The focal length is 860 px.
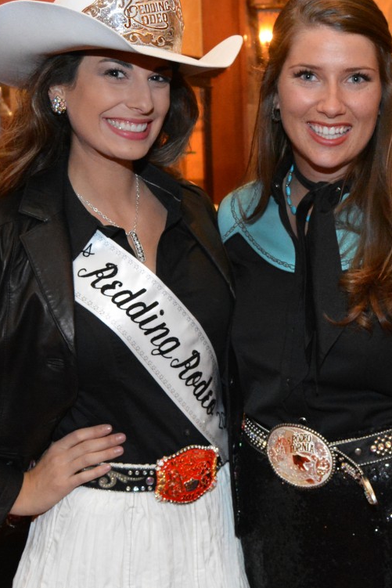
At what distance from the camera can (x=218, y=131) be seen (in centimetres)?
517

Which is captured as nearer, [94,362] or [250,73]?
[94,362]

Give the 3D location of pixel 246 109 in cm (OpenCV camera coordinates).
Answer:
(30, -109, 511)

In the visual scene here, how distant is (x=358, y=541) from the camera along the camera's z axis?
1342mm

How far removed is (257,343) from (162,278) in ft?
0.69

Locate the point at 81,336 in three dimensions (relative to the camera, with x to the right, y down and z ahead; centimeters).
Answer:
(-19, 7, 140)

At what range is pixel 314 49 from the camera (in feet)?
4.56

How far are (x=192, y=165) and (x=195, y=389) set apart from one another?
3.52m

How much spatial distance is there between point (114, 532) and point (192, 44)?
4220mm

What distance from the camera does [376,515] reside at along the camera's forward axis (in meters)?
1.34

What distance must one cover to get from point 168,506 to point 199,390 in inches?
8.3

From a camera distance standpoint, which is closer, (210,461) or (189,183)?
(210,461)

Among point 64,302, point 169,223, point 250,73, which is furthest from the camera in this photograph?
point 250,73

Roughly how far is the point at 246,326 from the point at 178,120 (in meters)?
0.52

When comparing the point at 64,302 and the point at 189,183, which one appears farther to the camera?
the point at 189,183

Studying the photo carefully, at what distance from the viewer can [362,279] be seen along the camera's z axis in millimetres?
1347

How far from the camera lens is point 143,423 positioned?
56.8 inches

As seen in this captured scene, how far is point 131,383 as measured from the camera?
1.44 m

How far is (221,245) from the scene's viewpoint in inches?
62.4

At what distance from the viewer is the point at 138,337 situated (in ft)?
4.79

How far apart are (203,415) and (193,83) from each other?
340 centimetres

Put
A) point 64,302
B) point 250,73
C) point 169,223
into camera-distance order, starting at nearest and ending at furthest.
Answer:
point 64,302, point 169,223, point 250,73

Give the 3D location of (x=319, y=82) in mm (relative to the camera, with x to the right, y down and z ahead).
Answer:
(201, -344, 1408)
